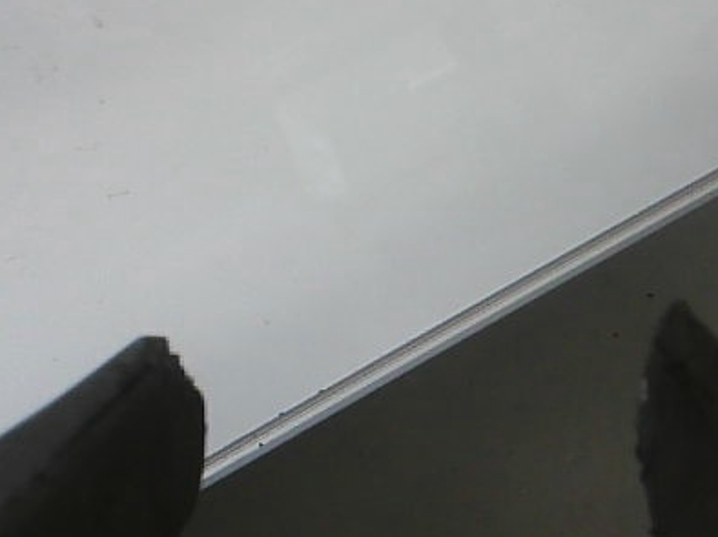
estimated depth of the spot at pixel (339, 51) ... 34.4 centimeters
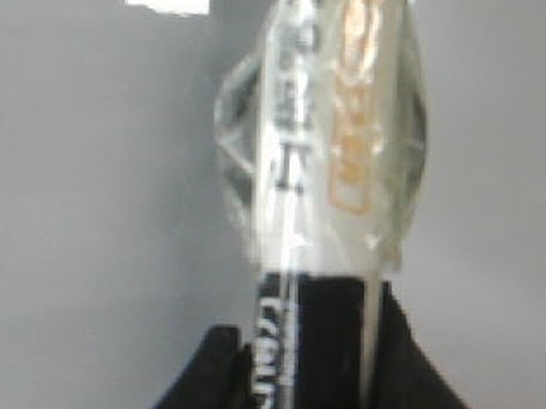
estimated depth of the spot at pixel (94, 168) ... 13.8 centimeters
